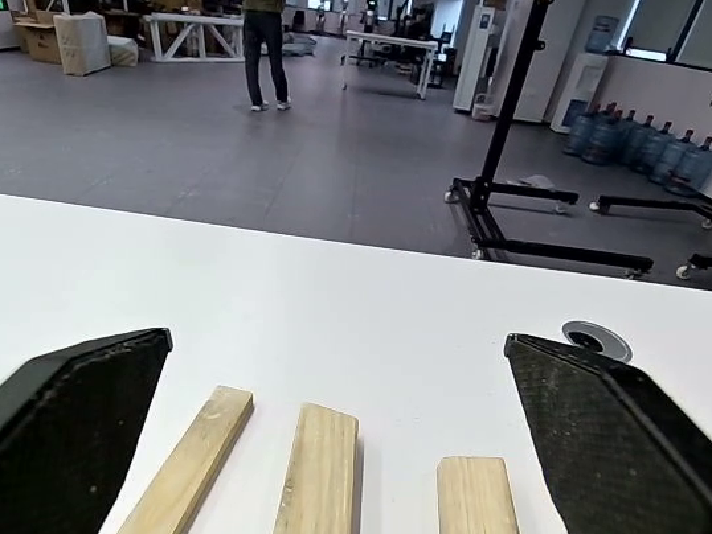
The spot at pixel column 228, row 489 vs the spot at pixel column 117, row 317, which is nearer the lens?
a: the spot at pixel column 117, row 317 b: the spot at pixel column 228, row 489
b: the spot at pixel column 228, row 489
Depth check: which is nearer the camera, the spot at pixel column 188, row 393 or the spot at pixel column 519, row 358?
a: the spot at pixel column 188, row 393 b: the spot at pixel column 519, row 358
b: the spot at pixel column 519, row 358
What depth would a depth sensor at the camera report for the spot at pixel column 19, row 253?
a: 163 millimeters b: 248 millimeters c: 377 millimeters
c: 377 millimeters
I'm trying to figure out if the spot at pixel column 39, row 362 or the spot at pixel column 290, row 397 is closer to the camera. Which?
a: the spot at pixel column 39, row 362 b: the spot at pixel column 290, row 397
a: the spot at pixel column 39, row 362
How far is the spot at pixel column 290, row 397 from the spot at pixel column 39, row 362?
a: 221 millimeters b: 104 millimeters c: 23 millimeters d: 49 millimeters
a: 221 millimeters
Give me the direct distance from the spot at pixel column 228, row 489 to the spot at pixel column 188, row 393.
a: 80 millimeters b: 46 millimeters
a: 80 millimeters
